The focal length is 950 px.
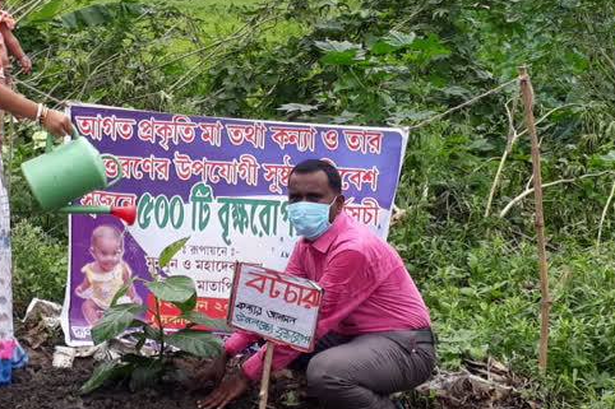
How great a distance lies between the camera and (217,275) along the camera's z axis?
4232mm

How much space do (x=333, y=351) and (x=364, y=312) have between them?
0.21 m

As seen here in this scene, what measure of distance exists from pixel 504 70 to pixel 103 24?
293 cm

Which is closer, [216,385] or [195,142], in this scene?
[216,385]

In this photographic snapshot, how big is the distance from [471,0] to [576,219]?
1.79 metres

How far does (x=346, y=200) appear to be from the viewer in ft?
14.0

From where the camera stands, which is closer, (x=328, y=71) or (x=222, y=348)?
(x=222, y=348)

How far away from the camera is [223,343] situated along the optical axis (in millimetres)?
3619

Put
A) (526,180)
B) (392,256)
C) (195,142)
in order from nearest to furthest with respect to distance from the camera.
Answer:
(392,256), (195,142), (526,180)

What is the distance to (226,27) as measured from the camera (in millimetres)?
7897

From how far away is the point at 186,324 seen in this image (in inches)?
151

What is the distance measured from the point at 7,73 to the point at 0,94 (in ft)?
4.30

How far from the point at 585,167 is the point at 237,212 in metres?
2.56

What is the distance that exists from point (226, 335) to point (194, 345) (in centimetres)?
67

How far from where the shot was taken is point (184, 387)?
3.57 metres

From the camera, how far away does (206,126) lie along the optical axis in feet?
14.0

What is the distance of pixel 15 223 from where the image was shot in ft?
16.8

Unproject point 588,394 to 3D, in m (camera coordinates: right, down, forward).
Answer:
(1.03, 0.70, 3.55)

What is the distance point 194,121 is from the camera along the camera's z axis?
4.25 m

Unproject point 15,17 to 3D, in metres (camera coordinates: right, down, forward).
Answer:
(-2.13, -1.37, 6.77)

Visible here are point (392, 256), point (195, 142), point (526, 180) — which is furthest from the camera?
point (526, 180)

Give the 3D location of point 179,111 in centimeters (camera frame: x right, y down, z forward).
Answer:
(-84, -61, 614)

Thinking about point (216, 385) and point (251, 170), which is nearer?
point (216, 385)
